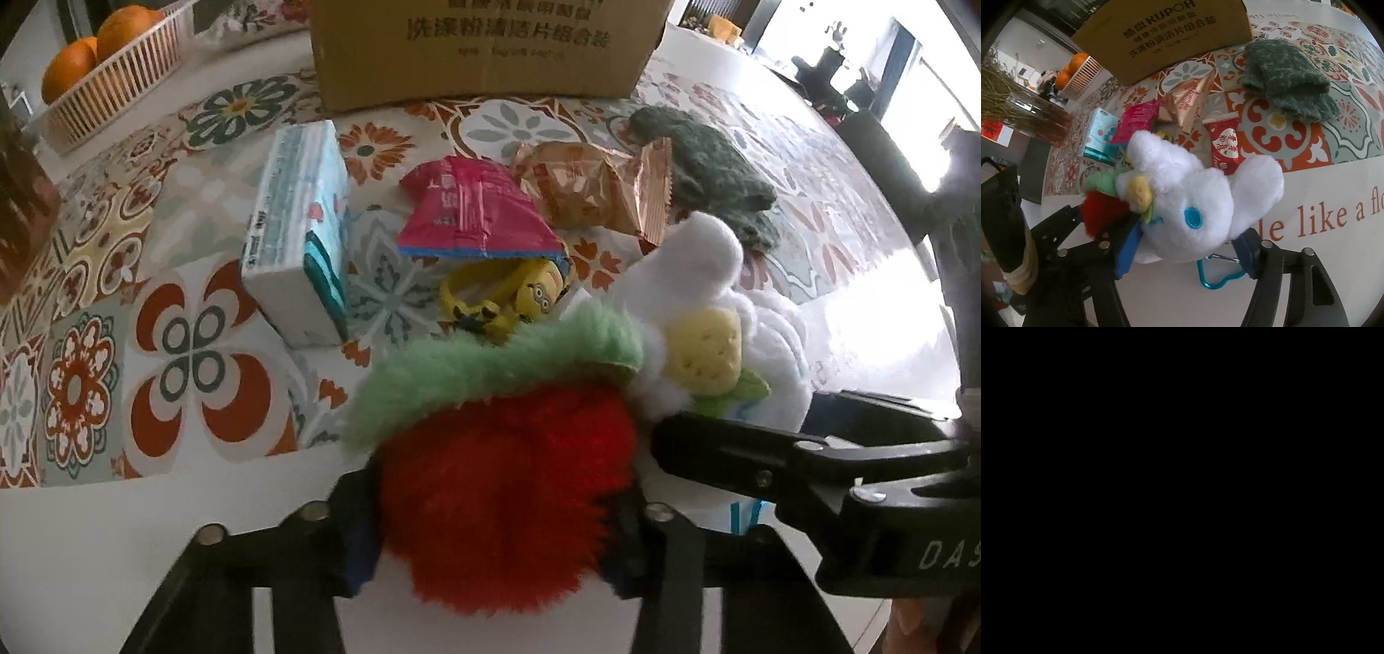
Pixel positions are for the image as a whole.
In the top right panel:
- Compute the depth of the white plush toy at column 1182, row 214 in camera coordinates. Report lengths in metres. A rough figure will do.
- Maybe 0.08 metres.
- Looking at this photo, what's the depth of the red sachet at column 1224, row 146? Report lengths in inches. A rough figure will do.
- Around 5 inches.
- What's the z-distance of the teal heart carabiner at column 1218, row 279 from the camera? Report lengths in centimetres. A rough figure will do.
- I'd say 11 centimetres.
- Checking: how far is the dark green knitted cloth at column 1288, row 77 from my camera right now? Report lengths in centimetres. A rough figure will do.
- Approximately 9 centimetres.
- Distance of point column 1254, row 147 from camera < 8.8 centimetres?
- Nope
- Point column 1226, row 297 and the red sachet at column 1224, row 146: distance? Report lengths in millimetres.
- Estimated: 135 millimetres.
